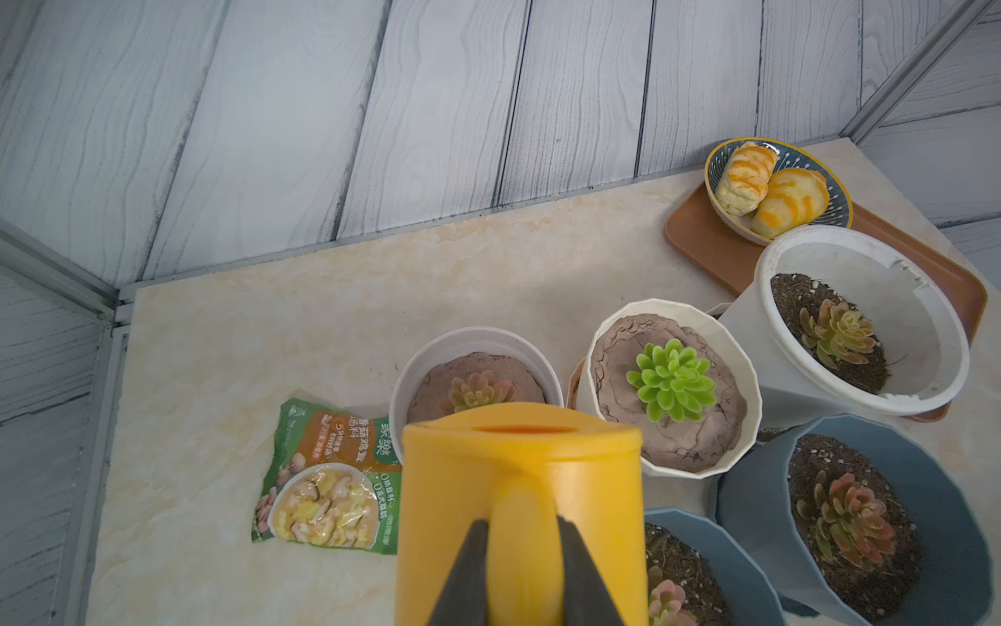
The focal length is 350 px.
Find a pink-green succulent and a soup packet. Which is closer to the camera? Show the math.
Pink-green succulent: at (476, 390), depth ≈ 27.6 cm
Soup packet: at (326, 482), depth ≈ 33.0 cm
Comparison: 27.6 < 33.0
Closer to the camera: pink-green succulent
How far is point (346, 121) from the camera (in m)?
0.369
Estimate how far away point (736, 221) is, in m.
0.491
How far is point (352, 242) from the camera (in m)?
0.469
